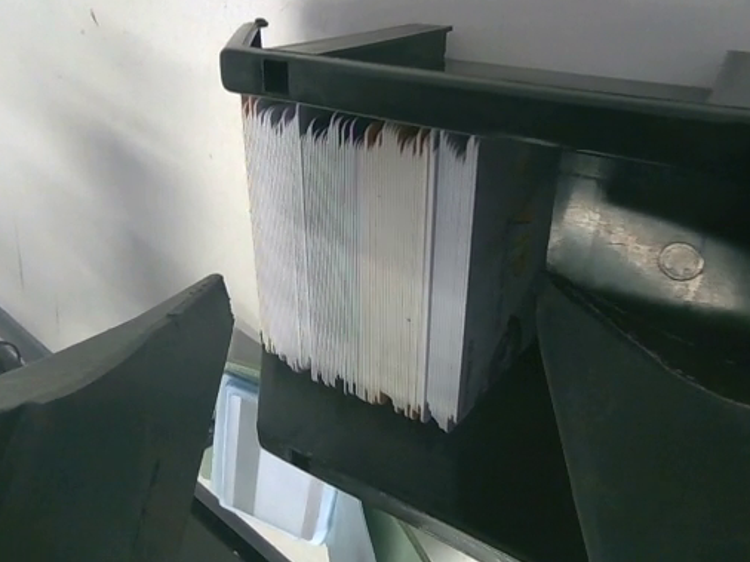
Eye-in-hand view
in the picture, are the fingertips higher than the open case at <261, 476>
yes

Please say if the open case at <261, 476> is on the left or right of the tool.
left

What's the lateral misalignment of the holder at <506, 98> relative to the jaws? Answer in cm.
2.3 centimetres right

